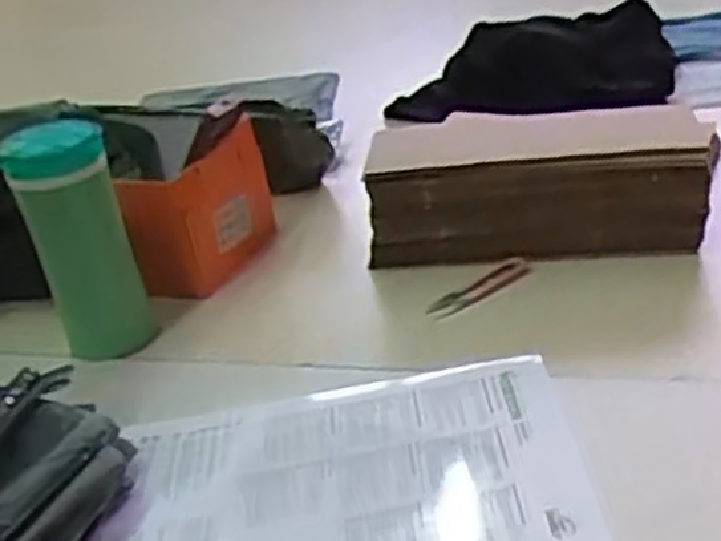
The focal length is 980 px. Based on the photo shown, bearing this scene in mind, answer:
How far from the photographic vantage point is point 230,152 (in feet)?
2.824

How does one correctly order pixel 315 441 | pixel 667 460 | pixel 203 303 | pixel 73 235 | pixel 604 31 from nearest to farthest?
pixel 667 460
pixel 315 441
pixel 73 235
pixel 203 303
pixel 604 31

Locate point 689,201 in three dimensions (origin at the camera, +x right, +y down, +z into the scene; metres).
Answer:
(0.292, -0.062, 0.846)

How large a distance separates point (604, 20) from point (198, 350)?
809 mm

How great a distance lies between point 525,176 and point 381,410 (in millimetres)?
263

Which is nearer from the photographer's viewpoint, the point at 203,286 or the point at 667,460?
the point at 667,460

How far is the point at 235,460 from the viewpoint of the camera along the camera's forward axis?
685 millimetres

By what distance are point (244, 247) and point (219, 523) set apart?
0.368 metres

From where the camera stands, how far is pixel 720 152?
1.031 metres

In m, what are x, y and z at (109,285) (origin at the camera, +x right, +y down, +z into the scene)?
(-0.206, 0.012, 0.843)

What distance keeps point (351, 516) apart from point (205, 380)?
0.705ft

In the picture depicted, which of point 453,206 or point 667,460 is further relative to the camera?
point 453,206

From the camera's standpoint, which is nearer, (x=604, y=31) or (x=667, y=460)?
(x=667, y=460)

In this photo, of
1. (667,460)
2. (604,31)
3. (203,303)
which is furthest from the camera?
(604,31)

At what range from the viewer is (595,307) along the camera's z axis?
32.41 inches

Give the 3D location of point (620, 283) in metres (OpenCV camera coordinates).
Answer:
(0.229, 0.012, 0.845)

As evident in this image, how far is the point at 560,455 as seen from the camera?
644 millimetres

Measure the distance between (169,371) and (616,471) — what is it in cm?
36.5

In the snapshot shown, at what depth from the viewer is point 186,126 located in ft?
3.156

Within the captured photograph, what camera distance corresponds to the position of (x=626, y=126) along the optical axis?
93.6cm

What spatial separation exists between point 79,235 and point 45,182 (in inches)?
2.34

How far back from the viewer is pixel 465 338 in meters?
0.817

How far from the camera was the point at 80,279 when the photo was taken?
830mm
